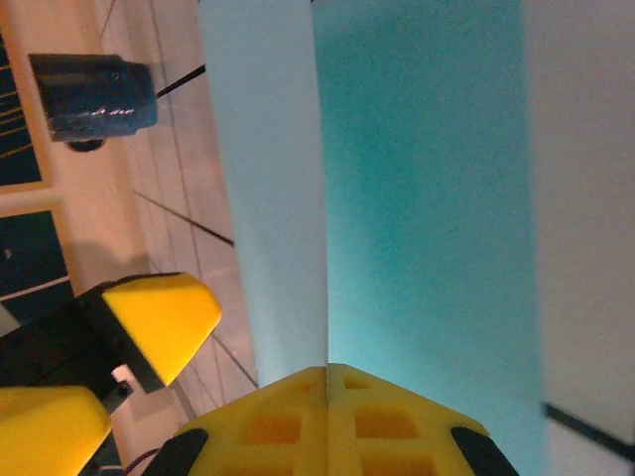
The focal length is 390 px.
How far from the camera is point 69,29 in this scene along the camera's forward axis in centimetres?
54.6

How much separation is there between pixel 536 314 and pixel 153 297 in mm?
164

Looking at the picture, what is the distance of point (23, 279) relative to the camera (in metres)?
0.576

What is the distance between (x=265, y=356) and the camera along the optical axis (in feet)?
0.771

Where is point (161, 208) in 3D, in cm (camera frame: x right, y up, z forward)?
(-16.5, 3.5, 41.2)

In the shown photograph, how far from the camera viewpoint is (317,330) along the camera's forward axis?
0.169m

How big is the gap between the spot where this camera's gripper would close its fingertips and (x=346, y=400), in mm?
22

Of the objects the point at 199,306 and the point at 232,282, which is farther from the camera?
the point at 232,282

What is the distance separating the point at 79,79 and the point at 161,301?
0.671ft

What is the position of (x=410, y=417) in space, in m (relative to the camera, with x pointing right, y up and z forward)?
(0.016, -0.031, 0.068)

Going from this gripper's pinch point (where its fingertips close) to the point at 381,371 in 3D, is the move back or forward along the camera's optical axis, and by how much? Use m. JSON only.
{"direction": "forward", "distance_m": 0.042}

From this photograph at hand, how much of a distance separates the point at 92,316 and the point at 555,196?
21.0 cm

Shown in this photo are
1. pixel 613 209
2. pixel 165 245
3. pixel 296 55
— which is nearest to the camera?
pixel 613 209

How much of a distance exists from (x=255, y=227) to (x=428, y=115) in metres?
0.124

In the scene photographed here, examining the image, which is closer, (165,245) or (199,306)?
(199,306)

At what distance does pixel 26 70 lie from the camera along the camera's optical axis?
532 millimetres

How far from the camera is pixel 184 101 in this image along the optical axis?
0.258m

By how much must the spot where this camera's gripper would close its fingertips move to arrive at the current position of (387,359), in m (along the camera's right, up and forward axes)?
(0.021, -0.005, 0.038)

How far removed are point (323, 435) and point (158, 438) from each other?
2.693ft

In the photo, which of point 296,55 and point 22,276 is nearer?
point 296,55

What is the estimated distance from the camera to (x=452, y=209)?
9.4cm

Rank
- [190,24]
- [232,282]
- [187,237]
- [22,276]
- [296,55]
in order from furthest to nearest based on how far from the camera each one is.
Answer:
[22,276] > [187,237] > [232,282] > [190,24] > [296,55]

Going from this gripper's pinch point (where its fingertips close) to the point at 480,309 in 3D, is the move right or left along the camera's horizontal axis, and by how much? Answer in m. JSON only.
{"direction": "right", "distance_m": 0.037}

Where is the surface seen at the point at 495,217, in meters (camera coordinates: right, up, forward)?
(0.039, 0.005, 0.085)

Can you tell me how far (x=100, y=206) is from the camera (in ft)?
1.990

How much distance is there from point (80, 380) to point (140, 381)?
0.092 ft

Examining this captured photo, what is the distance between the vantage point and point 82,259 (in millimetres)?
610
